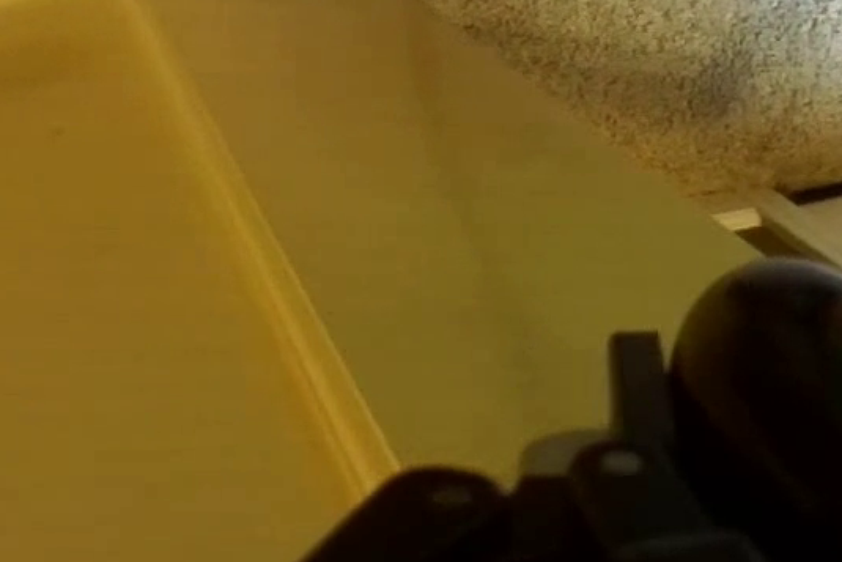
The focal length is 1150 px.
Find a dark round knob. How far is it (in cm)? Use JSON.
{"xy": [806, 389], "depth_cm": 14.0}
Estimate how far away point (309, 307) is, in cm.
30.2
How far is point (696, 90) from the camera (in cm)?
124.2
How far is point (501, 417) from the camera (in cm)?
24.6
